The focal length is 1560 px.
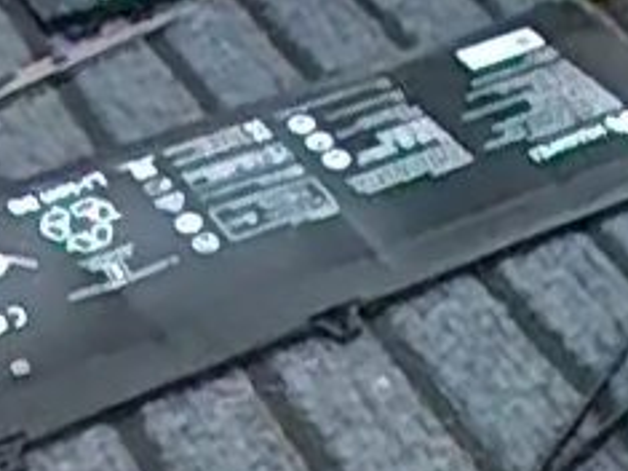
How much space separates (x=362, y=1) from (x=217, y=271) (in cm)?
14.5

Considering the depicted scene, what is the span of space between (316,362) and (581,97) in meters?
0.134

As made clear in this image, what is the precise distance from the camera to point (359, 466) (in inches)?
14.49

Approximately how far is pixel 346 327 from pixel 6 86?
0.146 metres

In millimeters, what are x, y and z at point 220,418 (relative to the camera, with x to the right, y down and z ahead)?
(-23, 44, 377)

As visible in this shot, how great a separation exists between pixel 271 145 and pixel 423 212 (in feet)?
0.163

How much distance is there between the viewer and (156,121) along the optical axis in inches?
18.01

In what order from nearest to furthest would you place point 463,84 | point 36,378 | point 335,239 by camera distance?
point 36,378, point 335,239, point 463,84

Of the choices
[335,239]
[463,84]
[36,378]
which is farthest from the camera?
[463,84]

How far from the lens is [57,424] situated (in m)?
0.369

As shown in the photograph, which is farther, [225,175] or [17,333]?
[225,175]

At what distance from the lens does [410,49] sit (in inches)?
19.65

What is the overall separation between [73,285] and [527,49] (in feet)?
0.567

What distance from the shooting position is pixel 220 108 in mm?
469

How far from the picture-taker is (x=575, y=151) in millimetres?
453

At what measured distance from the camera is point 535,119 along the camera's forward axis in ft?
1.511

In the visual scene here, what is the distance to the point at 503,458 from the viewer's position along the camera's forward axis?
37.0 cm

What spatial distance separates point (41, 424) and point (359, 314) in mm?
87

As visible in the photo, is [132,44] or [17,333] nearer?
[17,333]

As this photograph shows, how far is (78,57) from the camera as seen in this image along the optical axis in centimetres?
49.1

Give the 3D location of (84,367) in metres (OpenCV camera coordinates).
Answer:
(-0.056, 0.032, 0.381)

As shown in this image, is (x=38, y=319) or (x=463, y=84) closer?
(x=38, y=319)

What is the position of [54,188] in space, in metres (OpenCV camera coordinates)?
(-0.072, -0.013, 0.431)
